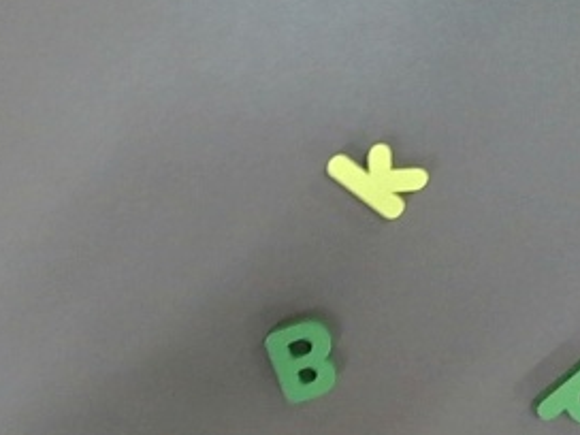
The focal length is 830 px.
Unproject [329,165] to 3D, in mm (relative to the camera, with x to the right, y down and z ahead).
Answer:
(14, -19, 316)

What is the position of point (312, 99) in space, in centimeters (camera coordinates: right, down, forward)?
(0.8, -4.4, 31.7)

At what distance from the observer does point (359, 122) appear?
319 mm

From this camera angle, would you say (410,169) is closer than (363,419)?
Yes

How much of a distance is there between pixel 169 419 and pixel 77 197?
0.099 meters

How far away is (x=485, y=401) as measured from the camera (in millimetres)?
337

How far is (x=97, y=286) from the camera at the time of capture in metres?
0.325

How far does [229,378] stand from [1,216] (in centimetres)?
11.3

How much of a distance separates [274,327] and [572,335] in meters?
0.117

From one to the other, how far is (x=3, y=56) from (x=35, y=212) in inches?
2.38

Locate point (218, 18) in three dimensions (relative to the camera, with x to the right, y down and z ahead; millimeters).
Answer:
(-27, -73, 312)

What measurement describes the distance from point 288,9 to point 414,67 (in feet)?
0.167

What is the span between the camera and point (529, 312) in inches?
13.08

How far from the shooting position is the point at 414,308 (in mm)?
331

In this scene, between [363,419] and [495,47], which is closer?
[495,47]

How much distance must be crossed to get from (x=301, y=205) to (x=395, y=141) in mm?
42

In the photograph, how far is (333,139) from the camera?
0.320m

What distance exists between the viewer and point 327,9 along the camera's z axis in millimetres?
313

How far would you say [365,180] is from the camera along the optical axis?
31.6cm

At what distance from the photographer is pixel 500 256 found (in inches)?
12.94
